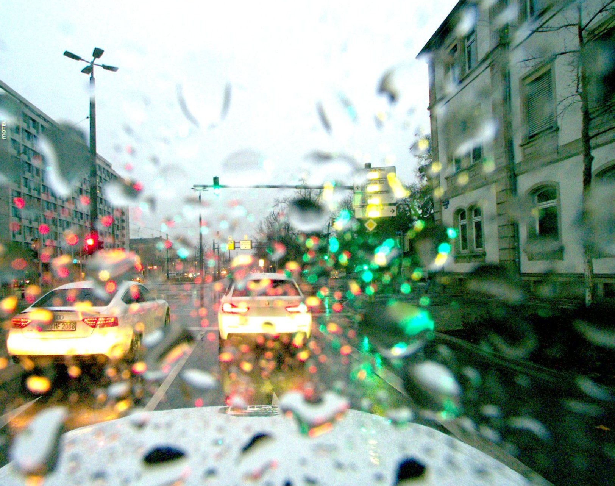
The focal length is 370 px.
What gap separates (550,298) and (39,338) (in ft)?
46.7

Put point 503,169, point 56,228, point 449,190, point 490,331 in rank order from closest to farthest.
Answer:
point 490,331, point 503,169, point 449,190, point 56,228

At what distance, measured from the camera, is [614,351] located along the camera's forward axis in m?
5.74

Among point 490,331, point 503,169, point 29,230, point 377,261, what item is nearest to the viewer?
point 490,331

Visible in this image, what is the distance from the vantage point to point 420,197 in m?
16.9

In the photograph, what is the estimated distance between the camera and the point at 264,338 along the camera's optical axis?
6.33m

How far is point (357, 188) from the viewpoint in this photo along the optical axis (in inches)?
675

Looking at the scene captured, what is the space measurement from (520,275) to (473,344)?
839cm

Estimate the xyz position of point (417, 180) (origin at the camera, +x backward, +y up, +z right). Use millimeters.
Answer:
(-16820, 2563, 4387)

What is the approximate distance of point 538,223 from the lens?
1413 centimetres

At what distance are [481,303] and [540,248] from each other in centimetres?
247

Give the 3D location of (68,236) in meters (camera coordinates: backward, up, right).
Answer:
(-71.86, 1.63, -51.97)

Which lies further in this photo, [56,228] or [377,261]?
[377,261]

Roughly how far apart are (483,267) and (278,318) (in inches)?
490

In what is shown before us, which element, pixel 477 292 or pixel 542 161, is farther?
pixel 477 292

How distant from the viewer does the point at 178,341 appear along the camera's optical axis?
7.28 meters

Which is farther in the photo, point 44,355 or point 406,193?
point 406,193

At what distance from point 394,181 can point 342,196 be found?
226 cm

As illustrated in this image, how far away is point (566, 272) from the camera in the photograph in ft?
41.6

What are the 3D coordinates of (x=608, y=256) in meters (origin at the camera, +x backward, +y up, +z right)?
(-11.50, -0.43, 7.86)

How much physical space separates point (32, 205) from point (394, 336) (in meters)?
72.5

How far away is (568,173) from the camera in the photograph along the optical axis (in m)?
12.7

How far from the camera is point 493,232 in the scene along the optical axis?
625 inches
